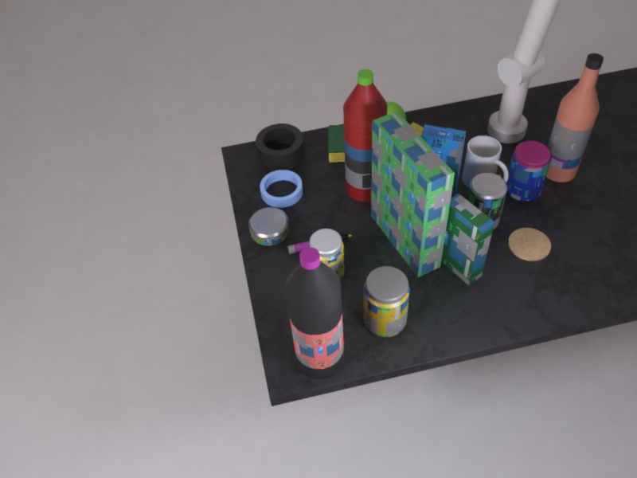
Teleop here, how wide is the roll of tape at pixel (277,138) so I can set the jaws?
Best guess: 0.1 metres.

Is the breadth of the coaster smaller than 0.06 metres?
No

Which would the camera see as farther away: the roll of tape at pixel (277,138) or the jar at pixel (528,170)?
The roll of tape is further away.

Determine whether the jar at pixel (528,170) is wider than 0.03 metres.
Yes

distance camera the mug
The depth is 1.4 metres.

